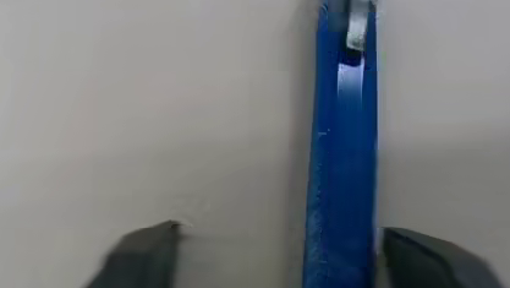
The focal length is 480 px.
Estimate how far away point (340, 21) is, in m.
0.105
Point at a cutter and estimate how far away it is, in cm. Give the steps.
Location: (338, 221)
Edge pixels: (308, 200), (376, 204)
Size in the image = sqrt((376 - 308)^2 + (204 - 200)^2) = 68 px
Real size ≈ 1.4 cm
Distance from the camera = focal length * real size / size in the image = 480 * 1.4 / 68 = 9.9 cm
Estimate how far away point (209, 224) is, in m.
0.103
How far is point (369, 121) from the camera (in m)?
0.102
